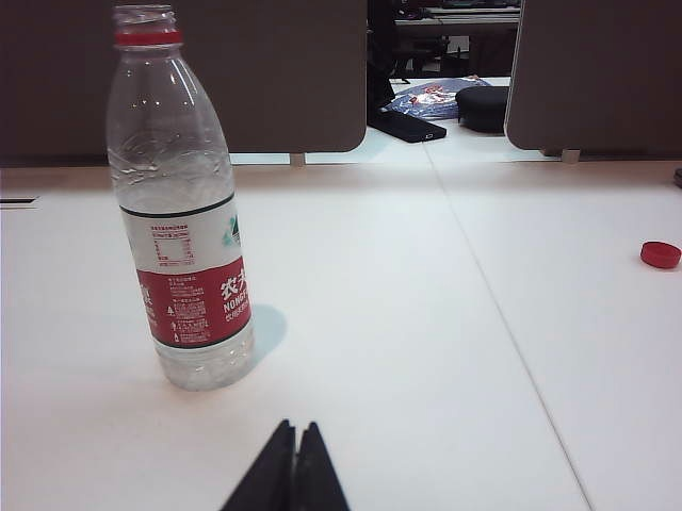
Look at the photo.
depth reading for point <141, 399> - 31 centimeters
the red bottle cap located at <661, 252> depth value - 45 centimeters
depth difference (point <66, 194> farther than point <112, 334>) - 26 centimeters
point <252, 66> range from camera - 62 centimeters
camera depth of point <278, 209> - 58 centimeters
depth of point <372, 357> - 35 centimeters
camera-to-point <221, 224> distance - 28 centimeters
